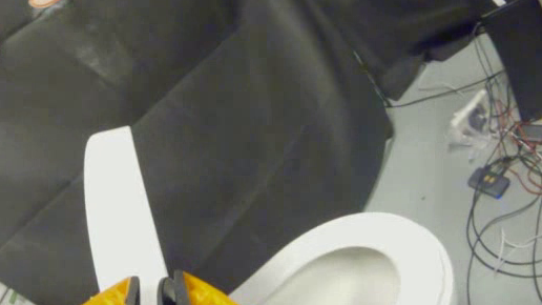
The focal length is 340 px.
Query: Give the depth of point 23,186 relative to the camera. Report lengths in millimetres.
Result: Point 23,186 sits about 528 millimetres away.
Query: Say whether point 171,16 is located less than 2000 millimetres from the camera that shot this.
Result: yes
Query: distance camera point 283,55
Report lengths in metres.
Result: Around 1.001 metres.
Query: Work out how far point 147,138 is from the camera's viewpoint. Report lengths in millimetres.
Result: Maybe 702 millimetres.
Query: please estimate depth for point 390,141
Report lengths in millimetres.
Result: Estimated at 1265 millimetres.
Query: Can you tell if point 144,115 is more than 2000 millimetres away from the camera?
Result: no
